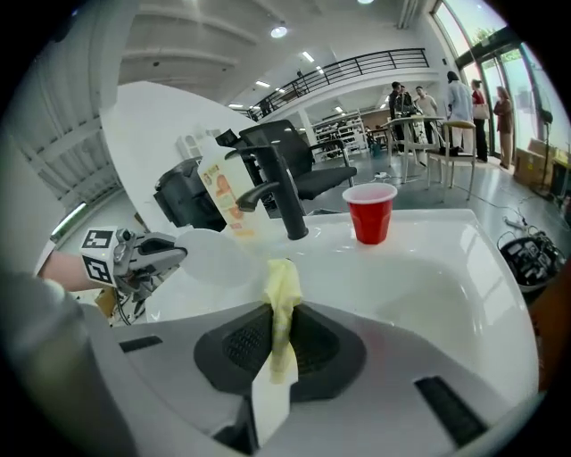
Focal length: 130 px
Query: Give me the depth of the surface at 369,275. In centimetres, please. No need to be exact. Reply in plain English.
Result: Measured from the camera, the surface at 369,275 is 18 centimetres away.
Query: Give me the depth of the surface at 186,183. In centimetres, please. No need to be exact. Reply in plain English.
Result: Measured from the camera, the surface at 186,183 is 110 centimetres away.
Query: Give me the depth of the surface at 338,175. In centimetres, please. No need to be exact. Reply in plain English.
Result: Measured from the camera, the surface at 338,175 is 76 centimetres away.
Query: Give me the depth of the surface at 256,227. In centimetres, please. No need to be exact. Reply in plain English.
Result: Measured from the camera, the surface at 256,227 is 31 centimetres away.
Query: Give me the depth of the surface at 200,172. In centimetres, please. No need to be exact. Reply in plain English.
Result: Measured from the camera, the surface at 200,172 is 26 centimetres away.
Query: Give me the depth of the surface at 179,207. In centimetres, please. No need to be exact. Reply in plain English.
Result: Measured from the camera, the surface at 179,207 is 120 centimetres away.
